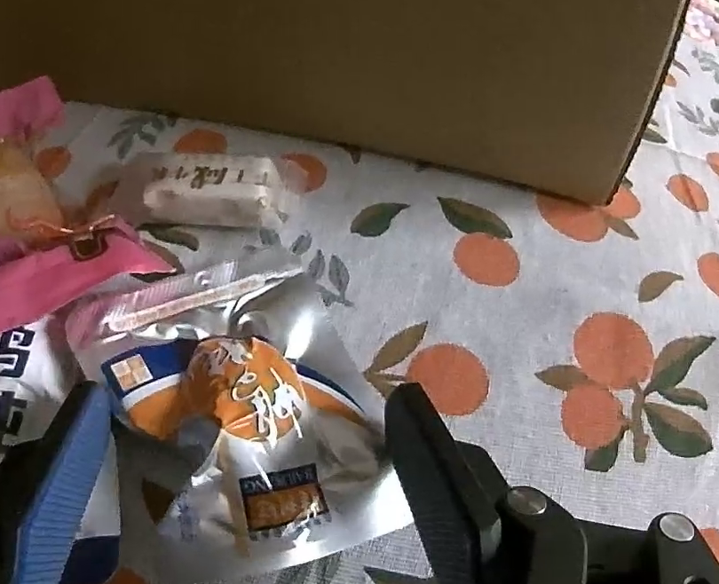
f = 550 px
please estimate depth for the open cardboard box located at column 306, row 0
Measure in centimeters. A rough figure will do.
Roughly 14 cm.
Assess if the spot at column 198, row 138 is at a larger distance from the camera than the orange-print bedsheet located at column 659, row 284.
Yes.
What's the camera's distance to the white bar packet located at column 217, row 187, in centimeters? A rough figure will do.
Roughly 16 cm.
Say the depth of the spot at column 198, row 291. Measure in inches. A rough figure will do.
Roughly 5 in.
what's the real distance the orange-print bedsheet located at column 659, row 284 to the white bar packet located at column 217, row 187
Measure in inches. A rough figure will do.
Roughly 6 in.
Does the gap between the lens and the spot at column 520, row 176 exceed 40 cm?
No.
